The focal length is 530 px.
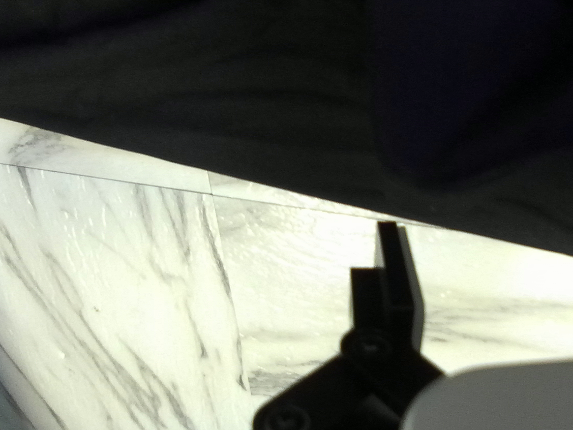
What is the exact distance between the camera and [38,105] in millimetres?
272

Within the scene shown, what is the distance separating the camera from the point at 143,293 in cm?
32.1

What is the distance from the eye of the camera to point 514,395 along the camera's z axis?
0.069 m

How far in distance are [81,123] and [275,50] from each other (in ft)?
0.375

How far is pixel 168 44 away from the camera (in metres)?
0.219

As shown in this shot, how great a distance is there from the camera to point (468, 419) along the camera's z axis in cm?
6.7

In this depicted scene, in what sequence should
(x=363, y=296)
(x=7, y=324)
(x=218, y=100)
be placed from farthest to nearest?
(x=7, y=324), (x=218, y=100), (x=363, y=296)

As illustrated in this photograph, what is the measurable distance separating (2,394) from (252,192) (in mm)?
375

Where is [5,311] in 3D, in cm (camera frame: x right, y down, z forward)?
(-20.7, 7.2, 40.8)

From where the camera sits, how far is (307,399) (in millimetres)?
95

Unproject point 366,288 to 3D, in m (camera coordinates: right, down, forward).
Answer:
(0.019, 0.017, 0.124)

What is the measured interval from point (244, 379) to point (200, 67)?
0.186m

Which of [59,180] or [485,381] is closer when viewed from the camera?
[485,381]

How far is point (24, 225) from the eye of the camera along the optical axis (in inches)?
13.45

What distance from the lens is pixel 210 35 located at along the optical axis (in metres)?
0.208

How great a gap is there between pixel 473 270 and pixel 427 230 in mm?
25

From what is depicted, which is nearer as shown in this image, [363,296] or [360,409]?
[360,409]

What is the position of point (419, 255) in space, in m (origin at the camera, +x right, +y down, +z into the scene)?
(0.056, 0.017, 0.221)

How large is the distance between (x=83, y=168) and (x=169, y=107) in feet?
0.271

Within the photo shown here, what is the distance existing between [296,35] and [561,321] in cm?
15.1

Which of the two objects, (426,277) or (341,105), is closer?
(341,105)

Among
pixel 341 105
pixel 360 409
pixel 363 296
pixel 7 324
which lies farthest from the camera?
pixel 7 324

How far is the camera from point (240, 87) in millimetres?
216
